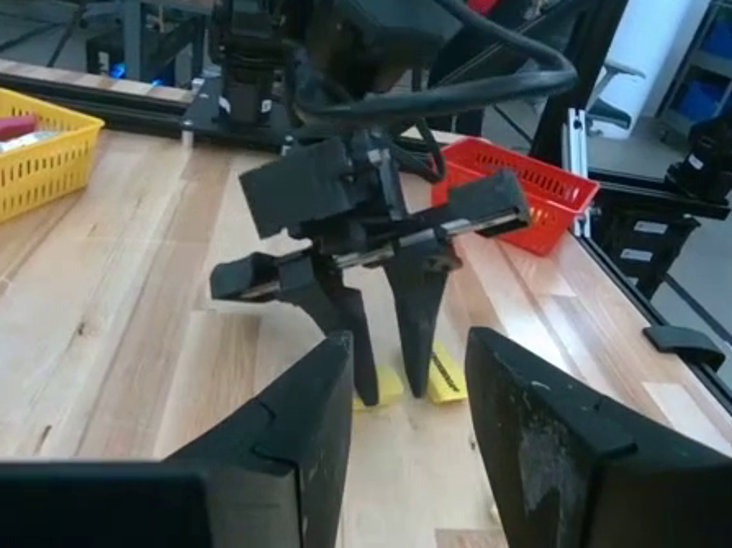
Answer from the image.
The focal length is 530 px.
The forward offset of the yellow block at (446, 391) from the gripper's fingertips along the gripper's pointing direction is 6.8 inches.
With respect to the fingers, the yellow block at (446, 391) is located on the right.
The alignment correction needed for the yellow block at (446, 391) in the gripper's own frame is 1.4 inches to the right and 5.0 inches down.
